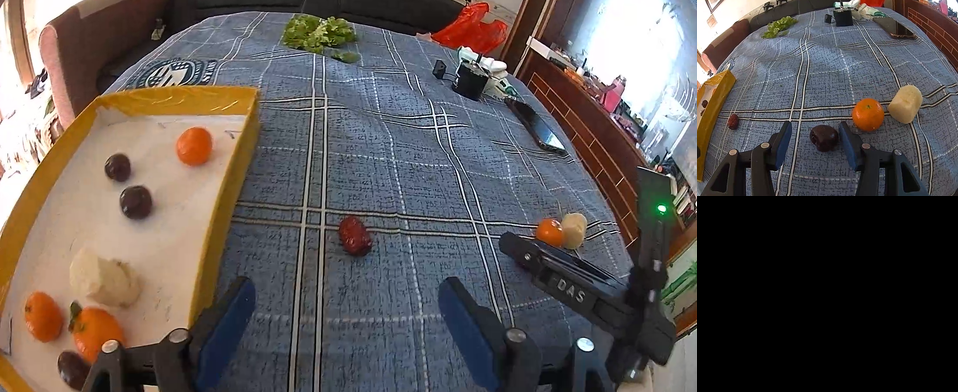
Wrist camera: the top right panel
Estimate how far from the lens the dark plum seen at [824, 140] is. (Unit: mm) around 102 millimetres
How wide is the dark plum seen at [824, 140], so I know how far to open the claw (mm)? around 26 millimetres
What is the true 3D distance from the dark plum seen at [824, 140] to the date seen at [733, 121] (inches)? around 6.5 inches
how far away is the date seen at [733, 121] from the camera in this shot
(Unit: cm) around 16.0 centimetres
